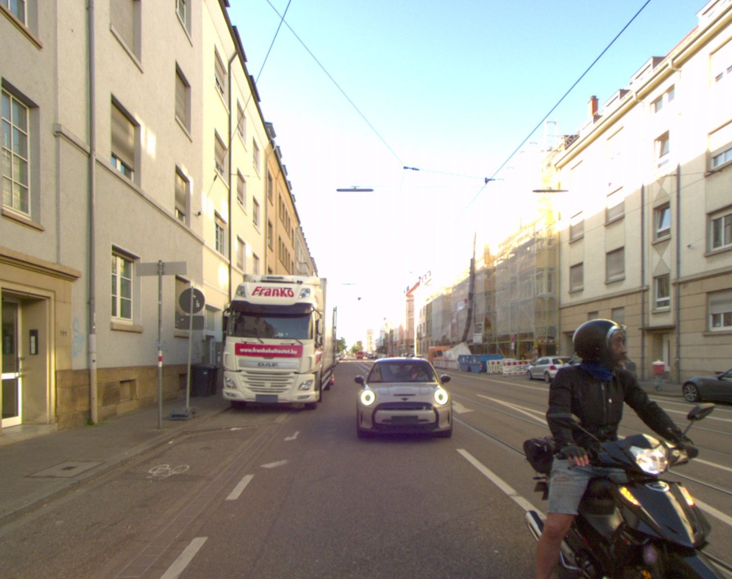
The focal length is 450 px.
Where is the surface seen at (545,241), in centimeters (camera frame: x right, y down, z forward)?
(1235, -306, 3163)

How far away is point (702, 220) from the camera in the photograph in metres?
19.4

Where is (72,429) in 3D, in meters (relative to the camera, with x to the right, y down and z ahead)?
(-5.55, 2.67, 8.25)

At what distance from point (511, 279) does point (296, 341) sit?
27975 millimetres

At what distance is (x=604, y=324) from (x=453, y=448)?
22.1 m

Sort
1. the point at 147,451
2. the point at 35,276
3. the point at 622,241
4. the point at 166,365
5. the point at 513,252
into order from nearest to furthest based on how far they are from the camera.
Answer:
the point at 147,451
the point at 35,276
the point at 166,365
the point at 622,241
the point at 513,252

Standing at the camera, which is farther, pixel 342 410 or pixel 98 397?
pixel 342 410

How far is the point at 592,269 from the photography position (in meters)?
27.6

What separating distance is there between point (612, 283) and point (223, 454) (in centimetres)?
2452

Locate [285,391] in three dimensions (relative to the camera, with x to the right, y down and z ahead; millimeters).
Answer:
(-2027, 2618, 11236)

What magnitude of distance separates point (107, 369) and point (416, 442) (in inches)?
272

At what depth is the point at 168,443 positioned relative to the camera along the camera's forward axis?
7659 mm

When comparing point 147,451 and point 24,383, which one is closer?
point 147,451

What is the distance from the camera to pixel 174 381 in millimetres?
13378

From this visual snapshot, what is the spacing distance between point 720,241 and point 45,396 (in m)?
24.2

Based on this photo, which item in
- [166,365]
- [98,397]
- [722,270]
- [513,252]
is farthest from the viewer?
[513,252]

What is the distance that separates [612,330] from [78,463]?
2596cm

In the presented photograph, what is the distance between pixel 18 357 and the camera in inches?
304

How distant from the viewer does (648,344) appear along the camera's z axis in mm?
21921

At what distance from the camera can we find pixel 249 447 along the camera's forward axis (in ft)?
25.7

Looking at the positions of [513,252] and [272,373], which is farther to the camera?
[513,252]

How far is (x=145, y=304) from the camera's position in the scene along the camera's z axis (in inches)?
464

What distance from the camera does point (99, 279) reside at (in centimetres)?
973
